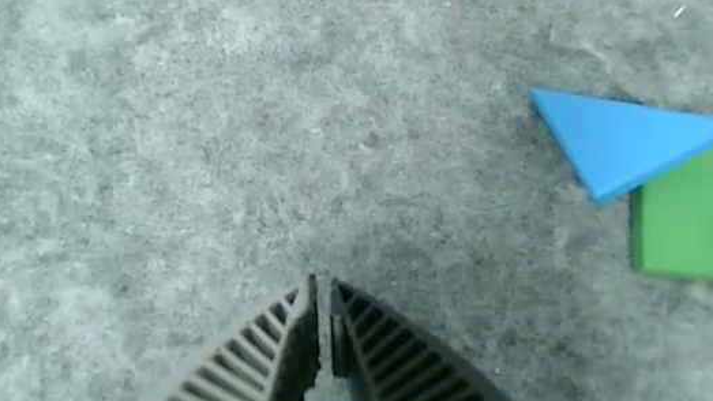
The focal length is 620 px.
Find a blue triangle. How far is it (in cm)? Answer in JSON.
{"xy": [623, 141], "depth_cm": 13.6}
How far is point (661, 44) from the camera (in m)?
0.156
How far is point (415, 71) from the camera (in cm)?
15.3
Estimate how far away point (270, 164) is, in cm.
14.8
